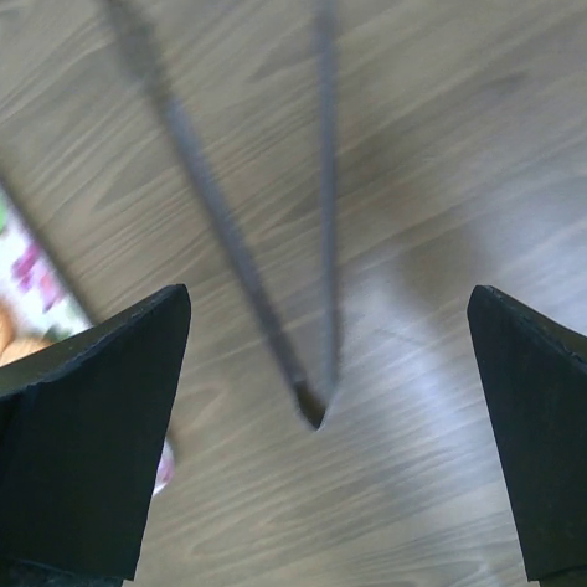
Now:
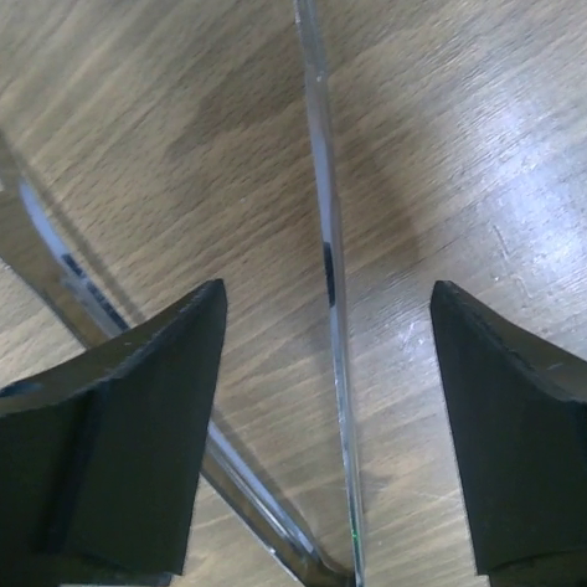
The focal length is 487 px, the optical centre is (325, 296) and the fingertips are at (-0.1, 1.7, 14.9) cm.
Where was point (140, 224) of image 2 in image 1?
[227, 122]
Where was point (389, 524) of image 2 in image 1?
[357, 359]
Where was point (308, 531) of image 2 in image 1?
[301, 364]
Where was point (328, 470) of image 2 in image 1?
[319, 306]
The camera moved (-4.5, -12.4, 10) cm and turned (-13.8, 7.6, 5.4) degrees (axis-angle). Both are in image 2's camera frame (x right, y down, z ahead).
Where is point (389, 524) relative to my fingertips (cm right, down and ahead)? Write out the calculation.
Same point in image 1: (357, 359)
Lens distortion: small
Without the rotation = (357, 359) rotated by (13.8, -7.6, -5.4) degrees = (292, 241)
Disparity in y = 241 − 524 = -283 px
Pixels from centre = 241 − 296 = -55 px
Depth = (focal length × move down − pixels from centre × move ahead) ÷ disparity = (487 × (-12.4) − (-55) × 10) ÷ (-283) = (-6038.8 − (-550)) ÷ (-283) = -5488.8 ÷ (-283) = 19.4 cm
Right of the camera = (x − centre x) × depth ÷ focal length = (389 − 325) × 19.4 ÷ 487 = 2.5 cm
Down from the camera = (y − centre y) × depth ÷ focal length = (524 − 296) × 19.4 ÷ 487 = 9.1 cm
Offset = (right, down, depth) − fingertips = (2.5, 9.1, 19.4) − (-0.1, 1.7, 14.9) = (2.6, 7.4, 4.5) cm
Would the fingertips close on that exact spot? no
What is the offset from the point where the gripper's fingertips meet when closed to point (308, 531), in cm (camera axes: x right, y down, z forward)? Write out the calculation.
Same point in image 1: (301, 364)
Lens distortion: small
Without the rotation = (301, 364) rotated by (13.8, -7.6, -5.4) degrees = (237, 251)
Disparity in y = 251 − 531 = -280 px
Pixels from centre = 251 − 296 = -45 px
Depth = (focal length × move down − pixels from centre × move ahead) ÷ disparity = (487 × (-12.4) − (-45) × 10) ÷ (-280) = (-6038.8 − (-450)) ÷ (-280) = -5588.8 ÷ (-280) = 20.0 cm
Right of the camera = (x − centre x) × depth ÷ focal length = (308 − 325) × 20.0 ÷ 487 = -0.7 cm
Down from the camera = (y − centre y) × depth ÷ focal length = (531 − 296) × 20.0 ÷ 487 = 9.7 cm
Offset = (right, down, depth) − fingertips = (-0.7, 9.7, 20.0) − (-0.1, 1.7, 14.9) = (-0.6, 8.0, 5.1) cm
Would the fingertips close on that exact spot? no
